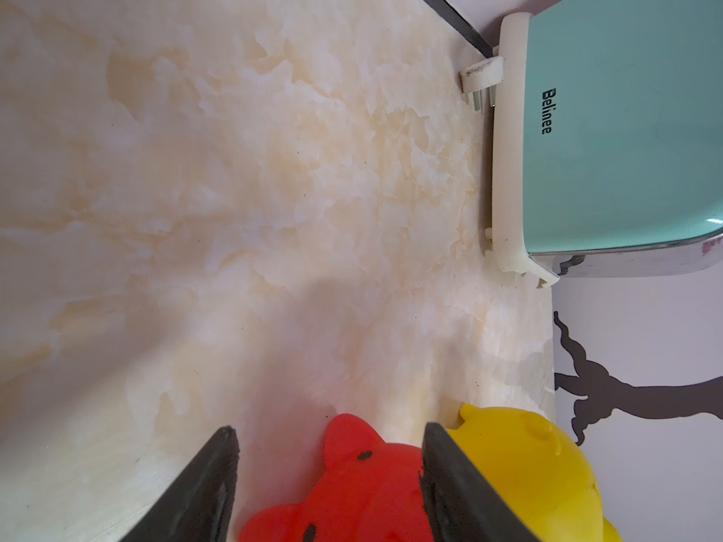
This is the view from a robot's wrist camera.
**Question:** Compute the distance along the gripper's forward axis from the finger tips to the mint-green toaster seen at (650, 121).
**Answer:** 220 mm

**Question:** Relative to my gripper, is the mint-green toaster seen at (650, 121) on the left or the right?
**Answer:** right

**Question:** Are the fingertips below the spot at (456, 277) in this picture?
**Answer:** yes

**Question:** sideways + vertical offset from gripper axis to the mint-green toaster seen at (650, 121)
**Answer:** 269 mm to the right, 72 mm up

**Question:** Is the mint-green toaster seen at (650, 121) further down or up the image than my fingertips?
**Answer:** up

